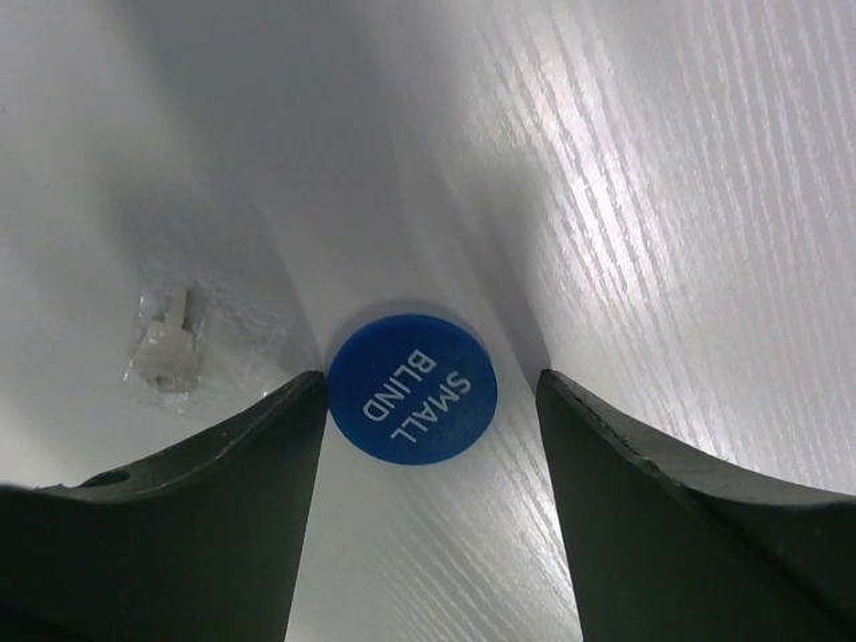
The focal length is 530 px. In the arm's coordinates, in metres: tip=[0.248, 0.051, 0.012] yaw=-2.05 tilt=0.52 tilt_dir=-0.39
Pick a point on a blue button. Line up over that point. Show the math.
Blue button: pixel (412, 389)
Going straight down, the gripper lands at: (429, 383)
Error right in the picture ≈ -0.004 m
Error up in the picture ≈ -0.001 m
Picture right, in the arm's axes = (cos(yaw), sin(yaw)) = (cos(-2.05), sin(-2.05)) = (-0.461, -0.887)
Picture up, in the arm's axes = (-sin(yaw), cos(yaw)) = (0.887, -0.461)
Move = error right · picture right + error up · picture up = -0.004 · (-0.461, -0.887) + (-0.001) · (0.887, -0.461) = (0.001, 0.004) m
New position = tip + move = (0.248, 0.051) + (0.001, 0.004) = (0.249, 0.055) m
Length of the move = √(0.001² + 0.004²) = 0.004 m
Lined up already (within 0.02 m)? 0.004 < 0.02, so yes
